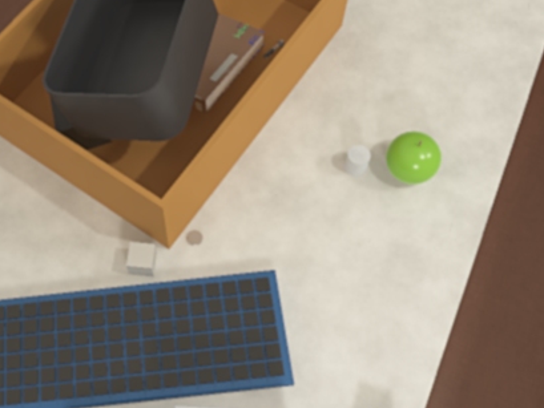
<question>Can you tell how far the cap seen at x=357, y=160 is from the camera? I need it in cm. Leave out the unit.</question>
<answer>96.4</answer>
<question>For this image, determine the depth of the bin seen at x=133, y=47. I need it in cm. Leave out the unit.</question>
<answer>94.8</answer>
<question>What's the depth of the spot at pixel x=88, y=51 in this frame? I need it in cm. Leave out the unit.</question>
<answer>92.9</answer>
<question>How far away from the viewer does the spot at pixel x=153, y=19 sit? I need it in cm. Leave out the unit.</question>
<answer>96.4</answer>
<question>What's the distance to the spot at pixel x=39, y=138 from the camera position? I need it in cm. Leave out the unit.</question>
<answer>89.1</answer>
